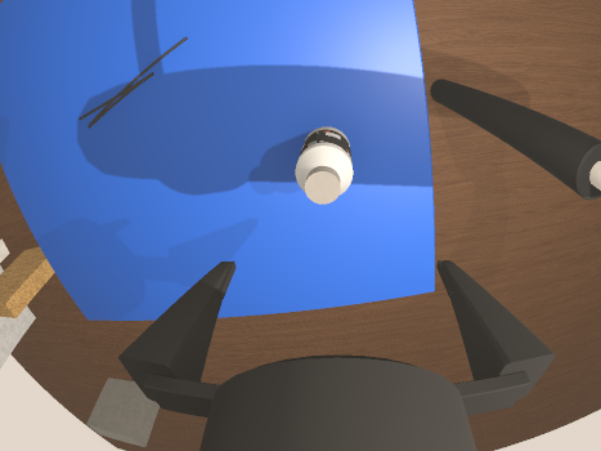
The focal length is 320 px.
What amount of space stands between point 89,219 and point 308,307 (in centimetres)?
38.8

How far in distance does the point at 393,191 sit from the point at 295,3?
9.69 inches

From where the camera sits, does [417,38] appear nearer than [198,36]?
Yes

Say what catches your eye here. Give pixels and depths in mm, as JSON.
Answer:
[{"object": "bottle", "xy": [324, 165], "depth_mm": 266}]

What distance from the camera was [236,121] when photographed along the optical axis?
1.143ft

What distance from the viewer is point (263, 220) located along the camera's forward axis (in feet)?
1.354

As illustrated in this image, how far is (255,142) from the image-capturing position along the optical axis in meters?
0.359

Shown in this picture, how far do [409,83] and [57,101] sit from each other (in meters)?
0.482

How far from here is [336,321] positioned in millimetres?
1601

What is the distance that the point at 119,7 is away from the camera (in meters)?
0.281

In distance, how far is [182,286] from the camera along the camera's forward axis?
0.493 m

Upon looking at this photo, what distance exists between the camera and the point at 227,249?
1.453 feet

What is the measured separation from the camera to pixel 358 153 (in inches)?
13.91

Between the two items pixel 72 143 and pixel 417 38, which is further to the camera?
pixel 72 143

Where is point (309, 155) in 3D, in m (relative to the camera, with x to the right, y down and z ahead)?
(0.007, -0.062, 0.276)

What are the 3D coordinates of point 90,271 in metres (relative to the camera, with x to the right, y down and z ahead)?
(-0.400, 0.086, 0.509)

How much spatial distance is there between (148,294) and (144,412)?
228.8 cm
